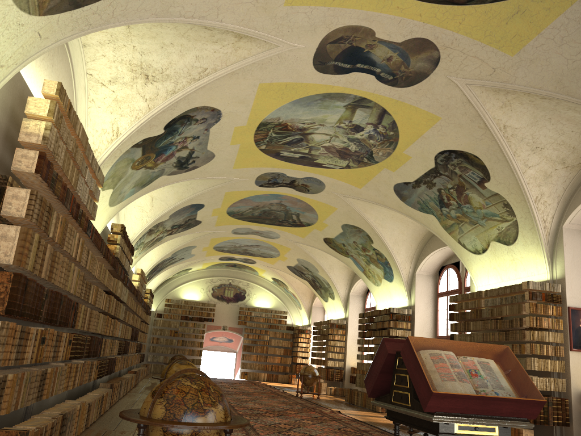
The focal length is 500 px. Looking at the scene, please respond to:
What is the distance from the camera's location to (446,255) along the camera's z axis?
18.7 meters

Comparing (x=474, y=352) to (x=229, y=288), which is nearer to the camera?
(x=474, y=352)

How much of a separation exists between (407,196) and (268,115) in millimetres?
5531

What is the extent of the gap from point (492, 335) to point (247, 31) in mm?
9354

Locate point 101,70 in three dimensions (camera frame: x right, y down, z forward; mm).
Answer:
(-3526, -2942, 9374)

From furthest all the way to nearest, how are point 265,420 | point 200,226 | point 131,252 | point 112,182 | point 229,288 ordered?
point 229,288
point 200,226
point 131,252
point 265,420
point 112,182

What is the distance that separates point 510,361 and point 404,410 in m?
1.28

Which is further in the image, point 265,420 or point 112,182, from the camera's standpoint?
point 265,420

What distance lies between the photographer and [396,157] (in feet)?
45.4

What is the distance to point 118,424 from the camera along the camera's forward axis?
10.4 metres

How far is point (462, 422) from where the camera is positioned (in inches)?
195

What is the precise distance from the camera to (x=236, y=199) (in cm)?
1925

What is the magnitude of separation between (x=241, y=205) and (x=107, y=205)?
8.11 m

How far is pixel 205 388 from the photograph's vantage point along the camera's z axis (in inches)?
192

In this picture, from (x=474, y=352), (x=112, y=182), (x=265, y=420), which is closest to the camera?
(x=474, y=352)

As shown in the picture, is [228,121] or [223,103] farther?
[228,121]

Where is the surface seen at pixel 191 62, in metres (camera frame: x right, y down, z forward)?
(-1.87, -3.13, 9.52)

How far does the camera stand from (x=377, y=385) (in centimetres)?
628

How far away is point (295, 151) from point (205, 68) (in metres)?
5.39

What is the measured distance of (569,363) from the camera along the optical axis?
11368 mm

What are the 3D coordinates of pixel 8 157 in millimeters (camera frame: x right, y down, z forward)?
(-3783, -945, 6743)

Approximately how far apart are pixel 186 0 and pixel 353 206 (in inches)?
459

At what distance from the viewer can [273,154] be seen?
49.0 ft
